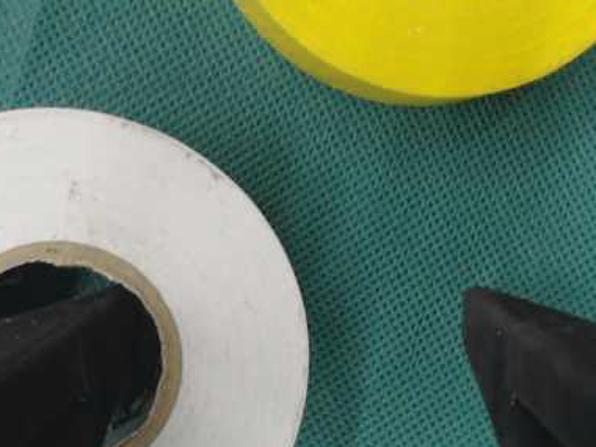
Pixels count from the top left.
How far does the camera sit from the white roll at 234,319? Around 15.7 cm.
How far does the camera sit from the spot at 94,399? Around 14.0 cm.
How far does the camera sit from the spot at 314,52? Around 15.6 cm.
